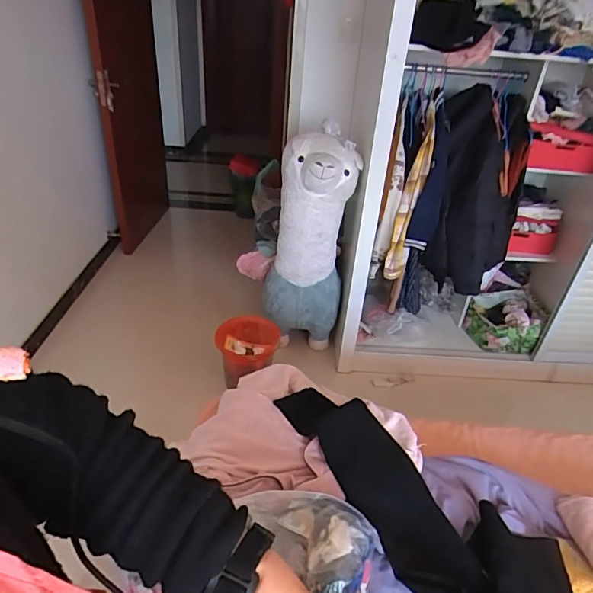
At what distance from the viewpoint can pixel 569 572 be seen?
806 millimetres

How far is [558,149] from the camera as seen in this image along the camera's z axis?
1762 millimetres

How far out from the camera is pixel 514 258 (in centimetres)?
204.0

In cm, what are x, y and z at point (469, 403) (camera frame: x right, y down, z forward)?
(84.0, 51.9, 216.5)

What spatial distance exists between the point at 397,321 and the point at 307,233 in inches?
26.62

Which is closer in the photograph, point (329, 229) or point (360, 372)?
point (329, 229)

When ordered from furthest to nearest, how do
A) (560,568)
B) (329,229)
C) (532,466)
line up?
(329,229) → (532,466) → (560,568)

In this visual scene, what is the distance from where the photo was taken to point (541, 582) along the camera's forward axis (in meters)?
0.759

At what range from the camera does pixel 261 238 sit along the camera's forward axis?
6.604 ft

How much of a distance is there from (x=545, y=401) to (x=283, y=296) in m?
1.343

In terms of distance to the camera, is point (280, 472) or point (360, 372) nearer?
point (280, 472)

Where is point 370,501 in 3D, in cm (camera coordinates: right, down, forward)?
(13.6, 38.0, 82.6)

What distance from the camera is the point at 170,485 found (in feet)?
1.150

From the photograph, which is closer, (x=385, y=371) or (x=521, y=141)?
(x=521, y=141)

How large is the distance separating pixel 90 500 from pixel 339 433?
616 millimetres

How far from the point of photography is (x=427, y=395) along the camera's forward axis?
216.4cm

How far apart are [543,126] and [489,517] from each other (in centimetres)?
156.9

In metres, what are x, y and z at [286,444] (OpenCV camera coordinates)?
(-0.020, 0.307, 0.925)

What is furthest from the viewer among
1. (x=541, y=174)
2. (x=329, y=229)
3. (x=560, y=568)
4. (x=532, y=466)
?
(x=541, y=174)

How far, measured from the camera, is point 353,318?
212.4 cm

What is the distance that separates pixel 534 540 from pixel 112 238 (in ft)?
8.061

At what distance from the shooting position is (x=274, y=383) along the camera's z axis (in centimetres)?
107.2

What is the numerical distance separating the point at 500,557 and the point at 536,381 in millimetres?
1583
